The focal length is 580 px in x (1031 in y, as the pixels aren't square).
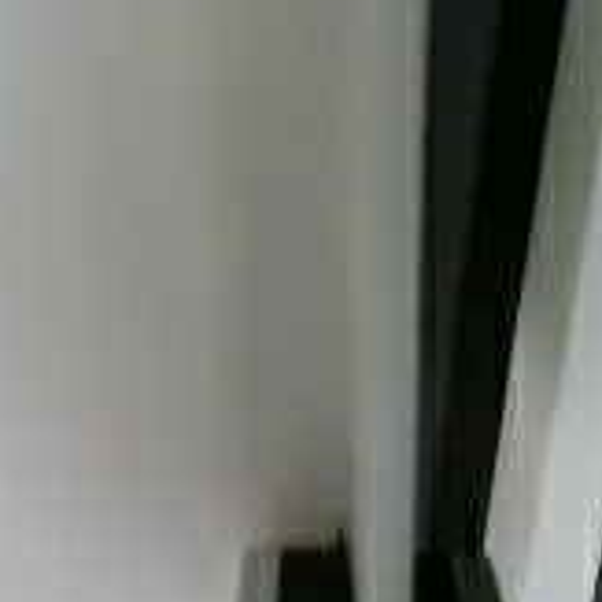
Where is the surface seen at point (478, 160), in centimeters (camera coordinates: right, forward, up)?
(5.2, 16.8, 2.3)

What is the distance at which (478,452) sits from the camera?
7.46 inches

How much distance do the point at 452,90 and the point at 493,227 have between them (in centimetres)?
2.8

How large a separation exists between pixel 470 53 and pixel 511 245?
36 mm

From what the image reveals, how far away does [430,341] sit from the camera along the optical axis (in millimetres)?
175

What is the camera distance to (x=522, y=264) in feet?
0.574

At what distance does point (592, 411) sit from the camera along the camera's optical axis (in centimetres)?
15.5

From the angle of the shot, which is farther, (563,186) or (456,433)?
(456,433)

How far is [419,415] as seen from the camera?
0.591 feet

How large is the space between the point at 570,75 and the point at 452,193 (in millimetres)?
36

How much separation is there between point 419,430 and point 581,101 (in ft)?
0.233

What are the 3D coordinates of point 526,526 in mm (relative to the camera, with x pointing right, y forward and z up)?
(66, 169, -37)

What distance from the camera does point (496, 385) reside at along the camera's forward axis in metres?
0.184

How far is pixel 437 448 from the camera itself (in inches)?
7.37

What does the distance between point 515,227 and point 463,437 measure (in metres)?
0.042

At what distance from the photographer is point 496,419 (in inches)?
7.36

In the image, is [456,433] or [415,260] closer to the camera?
[415,260]

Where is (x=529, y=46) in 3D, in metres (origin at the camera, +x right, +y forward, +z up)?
(0.064, 0.161, 0.040)

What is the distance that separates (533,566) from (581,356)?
38 mm

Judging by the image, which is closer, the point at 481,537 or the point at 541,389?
the point at 541,389

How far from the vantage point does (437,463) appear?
0.619 ft
